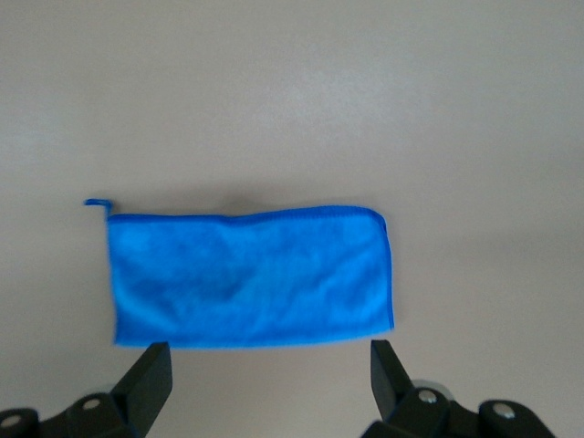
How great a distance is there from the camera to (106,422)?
3.75 inches

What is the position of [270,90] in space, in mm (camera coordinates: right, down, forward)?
(-22, -123, 334)

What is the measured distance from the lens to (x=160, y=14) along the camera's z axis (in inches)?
12.55

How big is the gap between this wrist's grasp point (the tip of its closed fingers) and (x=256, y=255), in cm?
20.3

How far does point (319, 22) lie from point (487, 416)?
0.329 metres

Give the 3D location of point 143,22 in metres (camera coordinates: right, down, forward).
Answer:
(-0.138, -0.181, 0.320)

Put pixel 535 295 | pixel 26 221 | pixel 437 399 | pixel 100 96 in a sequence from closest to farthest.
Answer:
pixel 437 399 → pixel 100 96 → pixel 26 221 → pixel 535 295

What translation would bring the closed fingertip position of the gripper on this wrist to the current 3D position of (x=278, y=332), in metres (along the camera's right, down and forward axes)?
(-0.006, 0.061, 0.215)

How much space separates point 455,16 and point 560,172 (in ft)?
0.611

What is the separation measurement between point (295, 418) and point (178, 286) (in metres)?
0.205

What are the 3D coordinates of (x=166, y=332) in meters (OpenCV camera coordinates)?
(-0.136, 0.120, 0.375)

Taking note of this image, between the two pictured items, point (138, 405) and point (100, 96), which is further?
point (100, 96)

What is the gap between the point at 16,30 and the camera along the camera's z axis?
0.319m

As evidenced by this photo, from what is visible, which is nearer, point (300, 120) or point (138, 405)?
point (138, 405)

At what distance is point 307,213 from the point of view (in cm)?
35.7

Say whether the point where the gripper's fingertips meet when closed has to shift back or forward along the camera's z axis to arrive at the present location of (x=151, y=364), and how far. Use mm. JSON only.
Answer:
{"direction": "back", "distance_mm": 33}

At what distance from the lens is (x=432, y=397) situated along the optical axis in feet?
0.339

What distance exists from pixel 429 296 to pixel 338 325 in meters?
0.103

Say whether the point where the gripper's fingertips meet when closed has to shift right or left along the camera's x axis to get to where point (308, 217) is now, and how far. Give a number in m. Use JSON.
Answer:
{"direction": "right", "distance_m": 0.025}

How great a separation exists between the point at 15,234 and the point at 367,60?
390 millimetres

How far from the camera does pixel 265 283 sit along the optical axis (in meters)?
0.370

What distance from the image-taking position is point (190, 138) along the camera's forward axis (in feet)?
1.121

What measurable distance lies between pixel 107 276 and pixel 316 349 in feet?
0.776

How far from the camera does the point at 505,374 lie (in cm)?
39.9

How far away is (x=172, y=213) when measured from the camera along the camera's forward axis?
14.07 inches

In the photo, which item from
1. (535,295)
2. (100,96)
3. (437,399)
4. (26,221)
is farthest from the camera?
(535,295)

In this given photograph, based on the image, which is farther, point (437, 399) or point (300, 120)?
point (300, 120)
